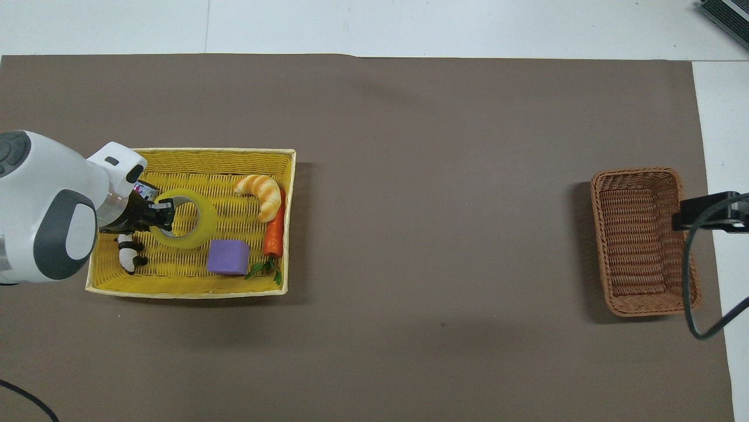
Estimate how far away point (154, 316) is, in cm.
83.3
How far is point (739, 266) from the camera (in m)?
0.87
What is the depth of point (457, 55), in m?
0.94
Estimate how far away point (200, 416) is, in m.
0.81
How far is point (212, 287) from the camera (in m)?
0.80
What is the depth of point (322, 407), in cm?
82.2
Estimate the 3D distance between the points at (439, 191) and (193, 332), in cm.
59.7
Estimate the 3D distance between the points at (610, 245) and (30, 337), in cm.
122.4
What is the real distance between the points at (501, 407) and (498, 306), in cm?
20.3
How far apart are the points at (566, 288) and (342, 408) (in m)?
0.54
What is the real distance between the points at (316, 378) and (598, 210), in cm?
68.2
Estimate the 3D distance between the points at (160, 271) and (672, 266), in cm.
107.9
